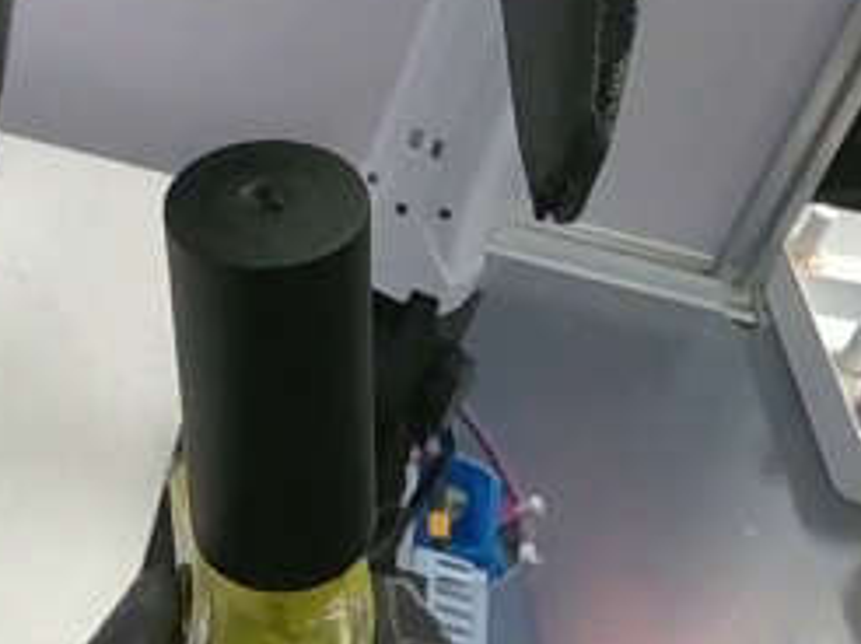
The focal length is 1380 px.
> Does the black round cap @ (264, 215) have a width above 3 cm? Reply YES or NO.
NO
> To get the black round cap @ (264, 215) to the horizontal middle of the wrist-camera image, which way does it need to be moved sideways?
right
